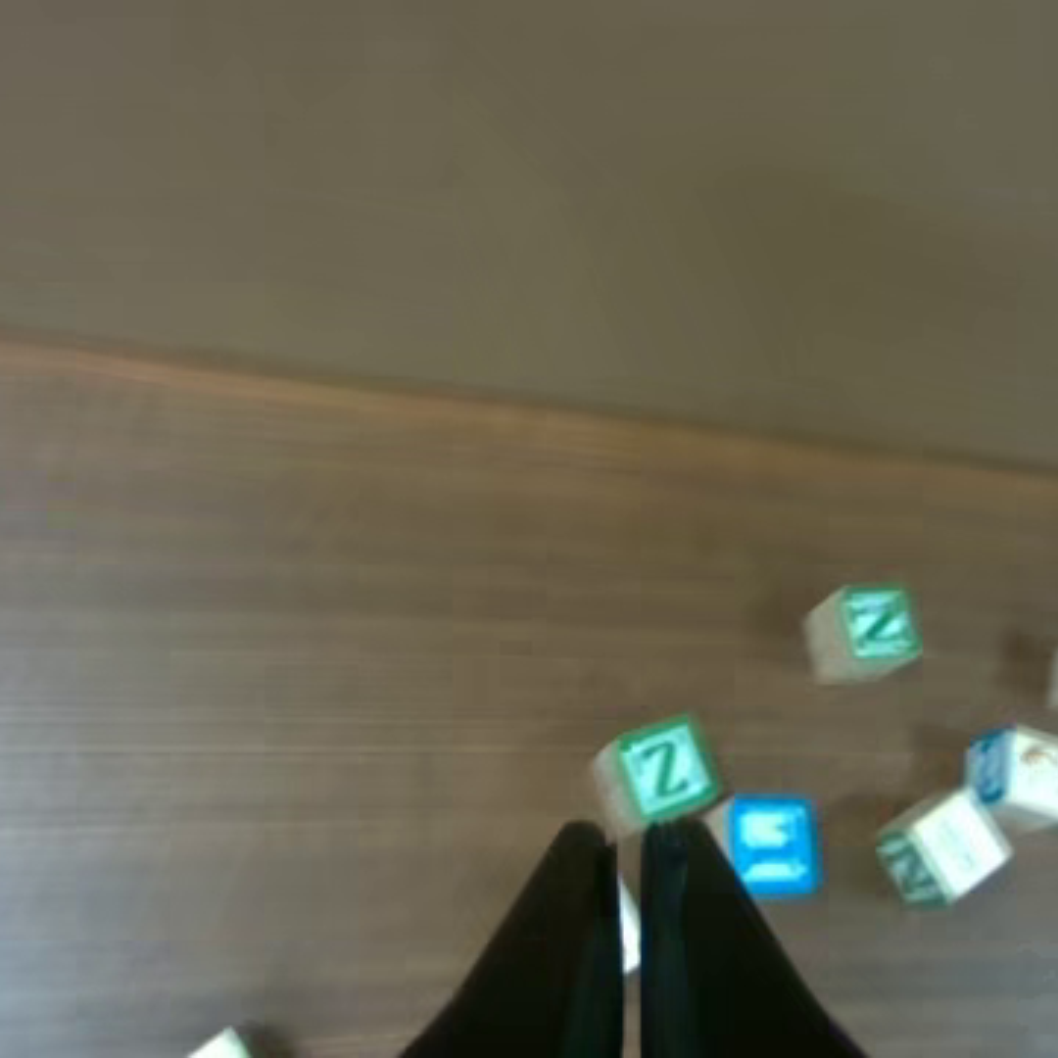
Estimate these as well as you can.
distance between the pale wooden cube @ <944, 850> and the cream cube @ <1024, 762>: 5.0 centimetres
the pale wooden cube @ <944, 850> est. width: 4.1 centimetres
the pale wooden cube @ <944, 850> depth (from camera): 33.8 centimetres
